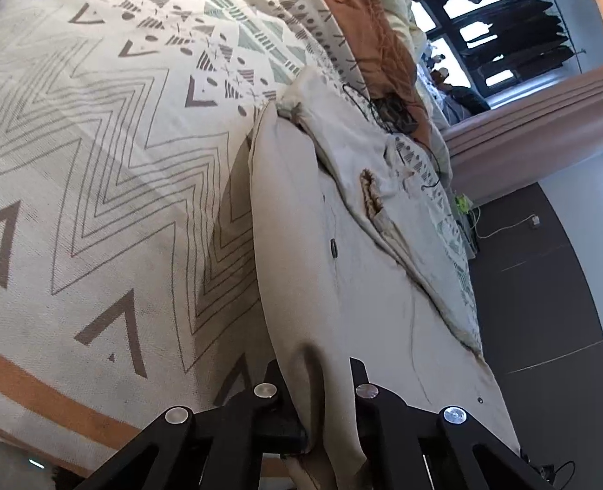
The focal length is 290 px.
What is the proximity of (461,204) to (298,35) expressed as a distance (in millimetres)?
1636

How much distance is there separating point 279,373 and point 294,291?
0.032 m

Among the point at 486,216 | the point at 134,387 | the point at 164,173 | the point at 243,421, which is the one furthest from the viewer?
the point at 486,216

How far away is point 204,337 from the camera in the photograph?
6.03 inches

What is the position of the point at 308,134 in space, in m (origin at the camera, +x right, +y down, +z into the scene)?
(0.008, -0.141, 0.345)

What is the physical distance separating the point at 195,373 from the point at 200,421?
76 mm

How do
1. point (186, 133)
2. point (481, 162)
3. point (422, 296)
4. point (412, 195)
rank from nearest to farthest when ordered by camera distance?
point (186, 133), point (422, 296), point (412, 195), point (481, 162)

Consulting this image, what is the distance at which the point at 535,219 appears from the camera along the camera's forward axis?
1563 millimetres

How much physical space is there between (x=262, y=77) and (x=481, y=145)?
175.9 centimetres

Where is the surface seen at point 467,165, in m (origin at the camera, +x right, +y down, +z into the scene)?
(1.136, -0.568, 1.681)

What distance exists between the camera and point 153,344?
0.126 meters

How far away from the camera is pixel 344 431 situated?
70 mm

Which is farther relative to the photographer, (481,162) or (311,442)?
(481,162)

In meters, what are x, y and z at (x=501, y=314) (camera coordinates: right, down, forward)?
(1.302, 0.436, 1.492)

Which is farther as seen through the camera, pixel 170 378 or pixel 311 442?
pixel 170 378

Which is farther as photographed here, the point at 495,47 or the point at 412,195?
the point at 495,47

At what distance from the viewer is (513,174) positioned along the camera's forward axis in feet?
5.414

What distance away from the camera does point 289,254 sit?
0.121 metres

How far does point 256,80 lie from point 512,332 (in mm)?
1885

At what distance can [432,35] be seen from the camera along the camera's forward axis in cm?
179.9

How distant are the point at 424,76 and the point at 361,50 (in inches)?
65.06

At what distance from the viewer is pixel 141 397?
0.350 feet

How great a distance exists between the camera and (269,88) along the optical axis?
13.62 inches
